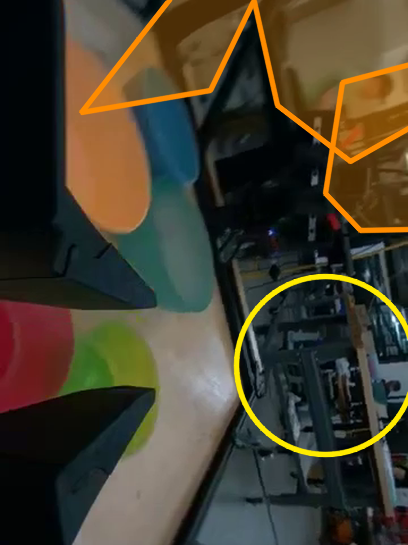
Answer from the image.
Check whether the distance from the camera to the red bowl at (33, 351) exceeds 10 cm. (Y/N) Y.
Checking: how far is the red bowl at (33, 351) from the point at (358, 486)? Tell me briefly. Somewhere around 288.9 cm.
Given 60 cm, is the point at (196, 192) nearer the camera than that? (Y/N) N.
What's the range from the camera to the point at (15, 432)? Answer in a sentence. I'd say 6.9 cm.
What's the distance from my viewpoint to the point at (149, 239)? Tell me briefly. Somewhere near 40.3 cm.
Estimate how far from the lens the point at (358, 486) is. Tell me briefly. Close to 245.1 cm.
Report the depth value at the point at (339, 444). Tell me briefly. Approximately 256.0 cm.
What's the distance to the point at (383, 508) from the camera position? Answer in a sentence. The point at (383, 508) sits about 232.9 cm away.
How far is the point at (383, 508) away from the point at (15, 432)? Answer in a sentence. That's roughly 301.7 cm.
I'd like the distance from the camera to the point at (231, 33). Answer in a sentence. That's 71.9 cm.
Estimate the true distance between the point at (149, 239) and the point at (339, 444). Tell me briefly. Looks like 271.8 cm.
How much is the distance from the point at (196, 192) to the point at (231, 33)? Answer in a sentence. It comes to 29.2 cm.
